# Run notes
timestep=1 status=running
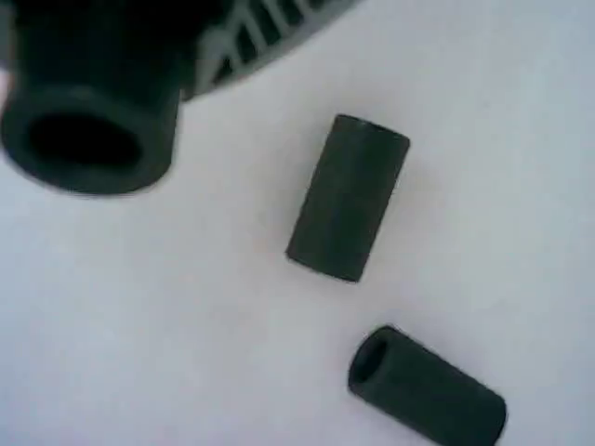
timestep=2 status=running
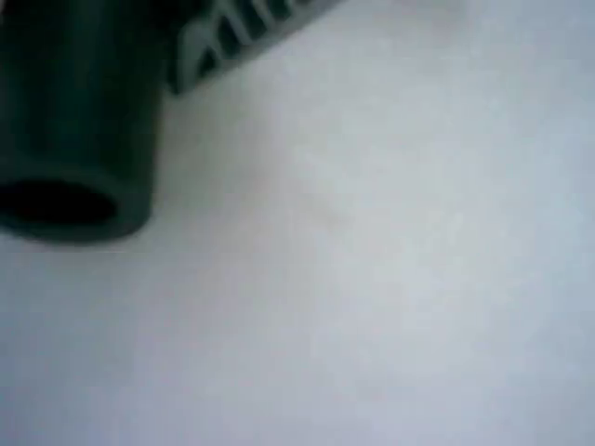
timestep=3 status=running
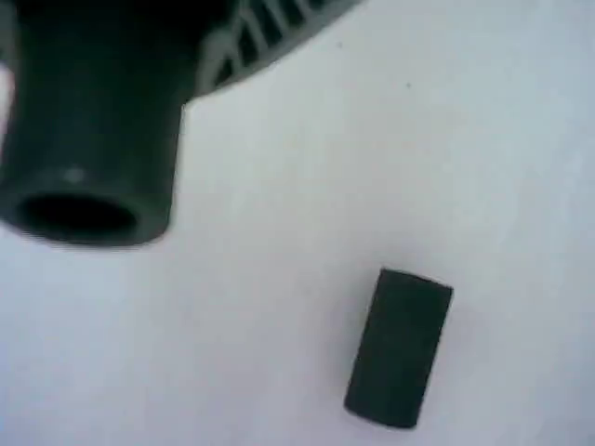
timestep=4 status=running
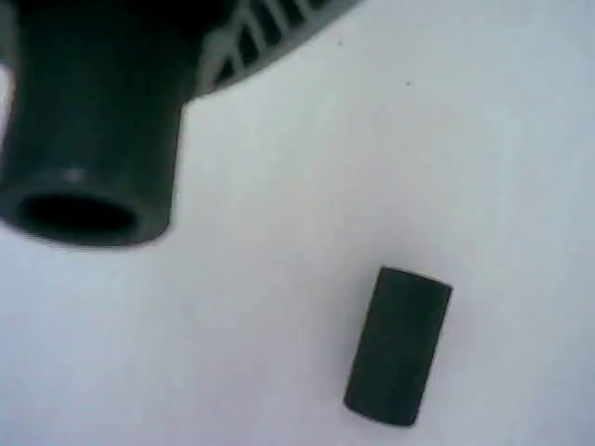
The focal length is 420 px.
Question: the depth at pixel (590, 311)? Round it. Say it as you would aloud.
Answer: twenty-one centimetres

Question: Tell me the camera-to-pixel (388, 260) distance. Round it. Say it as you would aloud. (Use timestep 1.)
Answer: twenty-two centimetres

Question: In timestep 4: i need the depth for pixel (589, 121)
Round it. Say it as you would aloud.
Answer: twenty-two centimetres

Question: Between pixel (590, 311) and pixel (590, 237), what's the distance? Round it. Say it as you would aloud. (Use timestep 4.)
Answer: four centimetres

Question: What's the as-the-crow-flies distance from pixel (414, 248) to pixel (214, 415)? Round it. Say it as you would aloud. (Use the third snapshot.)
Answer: fourteen centimetres

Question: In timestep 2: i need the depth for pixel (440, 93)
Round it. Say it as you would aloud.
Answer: thirteen centimetres

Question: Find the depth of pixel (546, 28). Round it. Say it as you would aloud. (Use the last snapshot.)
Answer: twenty-three centimetres

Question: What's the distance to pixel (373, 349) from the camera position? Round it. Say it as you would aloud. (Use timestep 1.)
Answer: twenty-one centimetres

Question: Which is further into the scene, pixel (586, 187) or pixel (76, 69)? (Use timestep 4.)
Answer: pixel (586, 187)

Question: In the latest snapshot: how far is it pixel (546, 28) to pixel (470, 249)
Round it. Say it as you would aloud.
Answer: thirteen centimetres

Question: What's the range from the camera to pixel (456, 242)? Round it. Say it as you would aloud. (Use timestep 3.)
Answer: twenty-two centimetres

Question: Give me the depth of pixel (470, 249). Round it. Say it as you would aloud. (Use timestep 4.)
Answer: twenty-two centimetres

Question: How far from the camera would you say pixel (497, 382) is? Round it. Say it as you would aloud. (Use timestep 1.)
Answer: twenty centimetres

